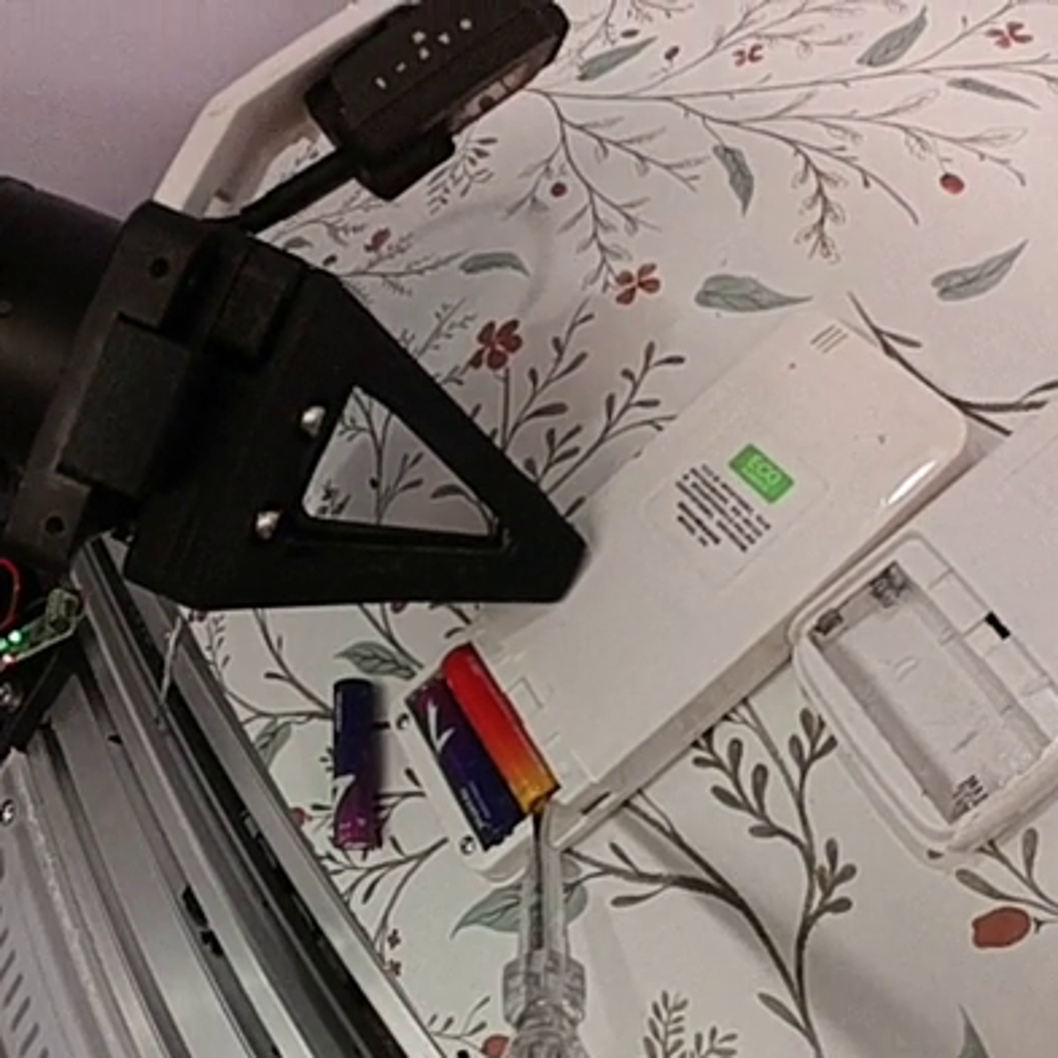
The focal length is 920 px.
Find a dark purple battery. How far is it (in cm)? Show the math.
Location: (356, 752)
Opposite edges: (354, 679), (359, 849)
Span in the image = √((359 - 354)² + (849 - 679)²) = 170 px
Physical span ≈ 4.3 cm
Depth = focal length · physical span / span in the image = 920 · 4.3 / 170 = 23.3 cm
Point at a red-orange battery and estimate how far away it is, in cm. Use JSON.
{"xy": [488, 712], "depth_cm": 19.4}
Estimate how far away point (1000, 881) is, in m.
0.144
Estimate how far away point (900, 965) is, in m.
0.148
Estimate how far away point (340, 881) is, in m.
0.220
